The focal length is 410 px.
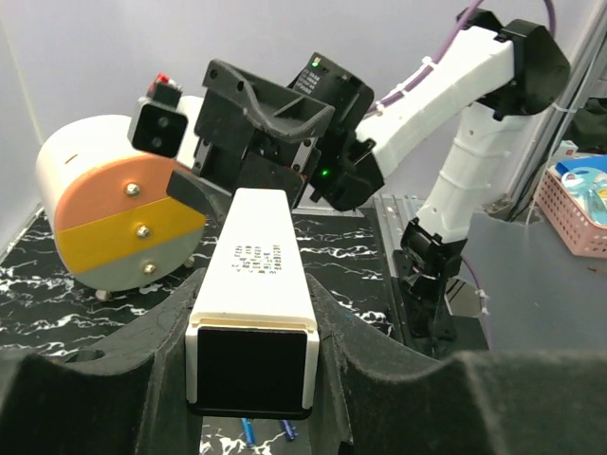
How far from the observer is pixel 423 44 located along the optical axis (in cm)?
74.7

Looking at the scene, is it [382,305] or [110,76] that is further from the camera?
[110,76]

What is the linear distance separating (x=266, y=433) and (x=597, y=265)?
27.95 inches

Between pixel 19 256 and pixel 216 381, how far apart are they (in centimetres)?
80.8

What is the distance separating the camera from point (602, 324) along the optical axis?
718mm

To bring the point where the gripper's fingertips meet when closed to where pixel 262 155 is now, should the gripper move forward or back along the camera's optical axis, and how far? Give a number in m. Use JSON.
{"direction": "forward", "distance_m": 0.159}

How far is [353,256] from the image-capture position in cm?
79.7

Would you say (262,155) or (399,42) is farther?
(399,42)

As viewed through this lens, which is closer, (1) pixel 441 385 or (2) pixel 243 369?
(1) pixel 441 385

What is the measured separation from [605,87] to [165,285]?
847 millimetres

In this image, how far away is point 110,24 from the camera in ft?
2.333

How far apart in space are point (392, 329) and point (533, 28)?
0.441 meters

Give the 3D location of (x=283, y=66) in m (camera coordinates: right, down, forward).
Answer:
(-0.040, -0.300, 0.766)

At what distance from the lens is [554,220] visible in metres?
0.909

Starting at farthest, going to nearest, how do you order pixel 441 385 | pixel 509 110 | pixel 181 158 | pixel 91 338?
1. pixel 91 338
2. pixel 509 110
3. pixel 181 158
4. pixel 441 385

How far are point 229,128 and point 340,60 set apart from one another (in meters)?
0.522

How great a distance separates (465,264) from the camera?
80.2cm

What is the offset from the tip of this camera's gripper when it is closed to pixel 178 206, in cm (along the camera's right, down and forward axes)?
(-17.5, -5.2, 47.0)

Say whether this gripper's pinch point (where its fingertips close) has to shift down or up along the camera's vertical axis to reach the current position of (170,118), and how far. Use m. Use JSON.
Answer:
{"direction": "up", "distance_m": 0.109}

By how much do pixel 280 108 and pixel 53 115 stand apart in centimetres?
74.8

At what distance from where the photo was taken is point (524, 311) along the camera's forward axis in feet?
2.376

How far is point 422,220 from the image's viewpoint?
63.5 centimetres

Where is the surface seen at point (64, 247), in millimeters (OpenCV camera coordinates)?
(-334, 28, 538)

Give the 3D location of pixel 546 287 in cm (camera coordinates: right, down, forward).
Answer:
(43.2, 10.8, 77.4)

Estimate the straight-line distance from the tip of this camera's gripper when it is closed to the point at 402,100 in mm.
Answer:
349

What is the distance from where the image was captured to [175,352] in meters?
0.083

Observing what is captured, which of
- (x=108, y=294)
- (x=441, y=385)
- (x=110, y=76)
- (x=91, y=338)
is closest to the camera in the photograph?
(x=441, y=385)
